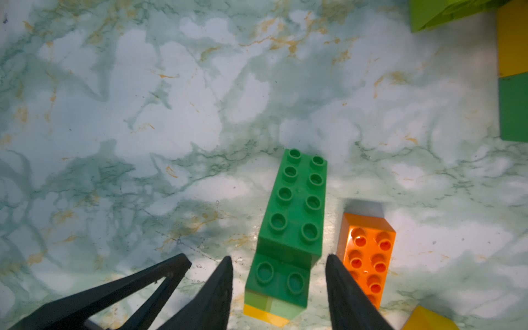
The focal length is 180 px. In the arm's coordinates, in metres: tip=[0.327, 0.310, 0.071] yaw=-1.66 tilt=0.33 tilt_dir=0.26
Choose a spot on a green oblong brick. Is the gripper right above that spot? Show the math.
Green oblong brick: at (297, 205)
Going straight down, the gripper lands at: (275, 266)
Offset right in the picture ≈ 0.011 m
Offset up in the picture ≈ 0.028 m
Picture right, in the arm's axes = (cos(yaw), sin(yaw)) = (cos(-1.66), sin(-1.66)) = (-0.089, -0.996)
Picture up, in the arm's axes = (-sin(yaw), cos(yaw)) = (0.996, -0.089)
Move = offset right × picture right + offset up × picture up = 0.011 × (-0.089, -0.996) + 0.028 × (0.996, -0.089) = (0.027, -0.013) m
Goal = tip + move = (0.327, 0.310) + (0.027, -0.013) = (0.354, 0.297) m
Length of the move = √(0.027² + (-0.013)²) = 0.030 m
Lined up (within 0.02 m)? 0.030 ≥ 0.02, so no
